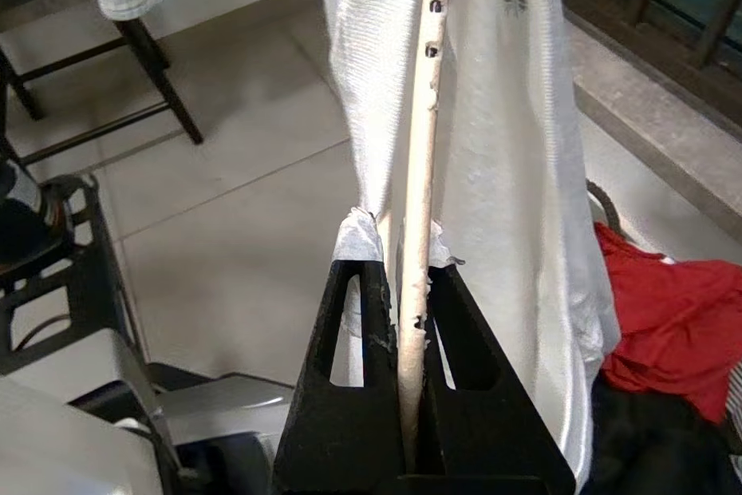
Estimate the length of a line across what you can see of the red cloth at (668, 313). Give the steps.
True size ≈ 13.3 cm
Opposite edges: (645, 389), (684, 262)
Apparent size = sqrt((684 - 645)^2 + (389 - 262)^2) = 133 px
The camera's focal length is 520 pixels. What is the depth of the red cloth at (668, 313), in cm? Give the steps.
Distance = focal length * true size / apparent size = 520 * 13.3 / 133 = 52.0 cm
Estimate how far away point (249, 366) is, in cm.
101.0
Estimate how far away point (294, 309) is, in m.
1.052
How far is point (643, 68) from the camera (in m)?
0.787
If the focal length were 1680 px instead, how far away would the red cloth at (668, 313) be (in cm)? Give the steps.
Distance = focal length * true size / apparent size = 1680 * 13.3 / 133 = 168.0 cm
